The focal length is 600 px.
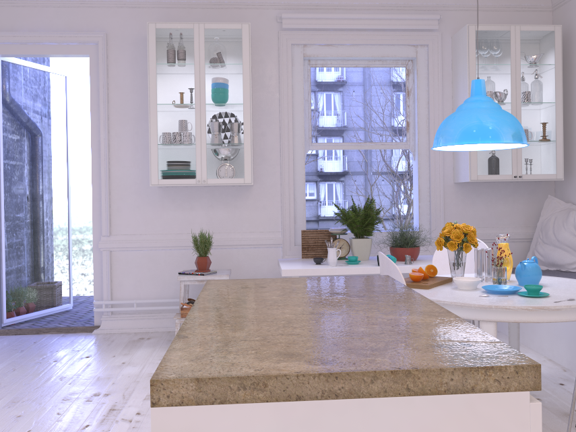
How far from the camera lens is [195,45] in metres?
4.78

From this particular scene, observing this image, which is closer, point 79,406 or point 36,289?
point 79,406

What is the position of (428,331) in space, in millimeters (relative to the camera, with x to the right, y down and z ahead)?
(300, 245, 1272)

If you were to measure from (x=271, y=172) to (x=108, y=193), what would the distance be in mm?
1401

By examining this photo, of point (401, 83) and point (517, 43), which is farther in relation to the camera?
point (401, 83)

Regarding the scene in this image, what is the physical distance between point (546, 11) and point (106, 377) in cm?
477

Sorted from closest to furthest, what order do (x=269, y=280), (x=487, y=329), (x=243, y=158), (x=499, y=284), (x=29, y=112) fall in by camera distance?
1. (x=269, y=280)
2. (x=487, y=329)
3. (x=499, y=284)
4. (x=243, y=158)
5. (x=29, y=112)

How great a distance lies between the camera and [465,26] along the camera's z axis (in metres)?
4.93

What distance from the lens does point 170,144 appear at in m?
4.79

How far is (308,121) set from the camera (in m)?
5.37

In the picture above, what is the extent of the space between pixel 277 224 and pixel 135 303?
54.6 inches

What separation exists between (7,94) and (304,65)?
2.69 metres

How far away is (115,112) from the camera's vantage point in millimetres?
5149

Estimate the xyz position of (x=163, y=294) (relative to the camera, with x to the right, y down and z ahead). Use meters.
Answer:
(-1.08, 0.68, 5.22)

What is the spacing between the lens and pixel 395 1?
5.23 metres

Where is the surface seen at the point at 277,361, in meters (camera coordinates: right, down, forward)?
(-0.02, 0.26, 1.07)

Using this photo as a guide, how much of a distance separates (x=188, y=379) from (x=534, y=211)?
502 centimetres

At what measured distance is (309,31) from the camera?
5.20 metres

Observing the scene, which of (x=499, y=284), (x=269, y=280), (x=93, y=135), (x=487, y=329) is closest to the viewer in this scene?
(x=269, y=280)

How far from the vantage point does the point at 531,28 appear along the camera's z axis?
4925mm

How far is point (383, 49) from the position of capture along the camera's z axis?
5294 mm

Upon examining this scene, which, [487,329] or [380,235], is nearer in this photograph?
[487,329]

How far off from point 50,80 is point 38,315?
2.29m
